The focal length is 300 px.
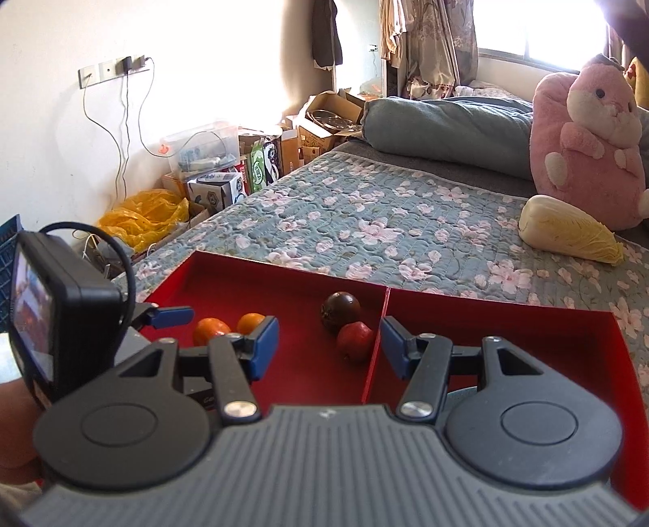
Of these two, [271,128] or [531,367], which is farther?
[271,128]

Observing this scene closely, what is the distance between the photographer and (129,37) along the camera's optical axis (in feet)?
2.676

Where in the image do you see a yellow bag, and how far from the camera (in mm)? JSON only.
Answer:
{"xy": [142, 214], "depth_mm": 1041}

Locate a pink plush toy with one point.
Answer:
[584,129]

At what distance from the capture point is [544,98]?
465mm

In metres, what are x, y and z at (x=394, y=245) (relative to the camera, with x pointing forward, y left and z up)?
(0.413, -0.091, 0.005)

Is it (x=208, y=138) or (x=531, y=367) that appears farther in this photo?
(x=208, y=138)

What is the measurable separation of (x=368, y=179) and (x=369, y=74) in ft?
7.531

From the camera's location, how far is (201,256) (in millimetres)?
348

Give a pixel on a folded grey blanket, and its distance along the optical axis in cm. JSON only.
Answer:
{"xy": [442, 125], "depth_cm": 63.9}

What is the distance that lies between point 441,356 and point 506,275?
13.10 inches

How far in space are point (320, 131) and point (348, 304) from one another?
172.0 cm

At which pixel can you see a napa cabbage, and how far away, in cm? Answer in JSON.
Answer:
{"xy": [568, 236], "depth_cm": 34.3}

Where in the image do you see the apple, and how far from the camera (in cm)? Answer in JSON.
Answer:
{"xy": [354, 341], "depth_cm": 24.9}

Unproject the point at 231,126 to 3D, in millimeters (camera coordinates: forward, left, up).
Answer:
(1166, 421, 526)

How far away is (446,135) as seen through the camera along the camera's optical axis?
63.7 cm

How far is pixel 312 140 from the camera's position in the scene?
1816 millimetres

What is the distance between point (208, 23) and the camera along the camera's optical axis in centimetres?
111.2

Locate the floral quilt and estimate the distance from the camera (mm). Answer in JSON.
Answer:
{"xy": [385, 218], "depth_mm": 470}

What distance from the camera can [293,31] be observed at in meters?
1.636

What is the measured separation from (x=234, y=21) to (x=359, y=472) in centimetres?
183.1

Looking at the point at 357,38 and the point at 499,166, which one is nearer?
the point at 499,166

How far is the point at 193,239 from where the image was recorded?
442 mm
